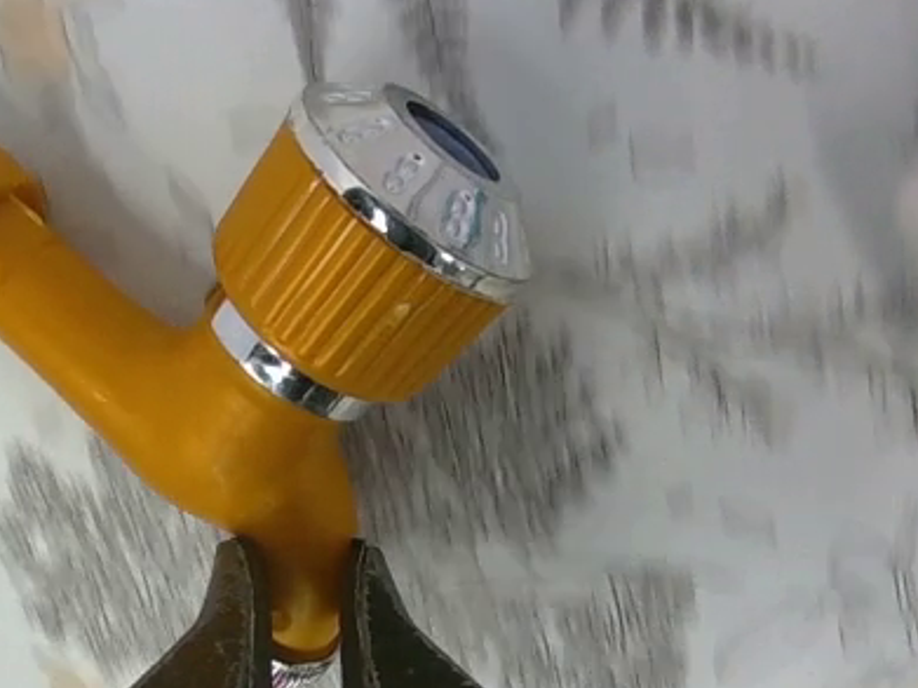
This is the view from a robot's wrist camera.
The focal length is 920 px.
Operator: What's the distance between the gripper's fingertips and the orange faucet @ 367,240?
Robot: about 6.3 cm
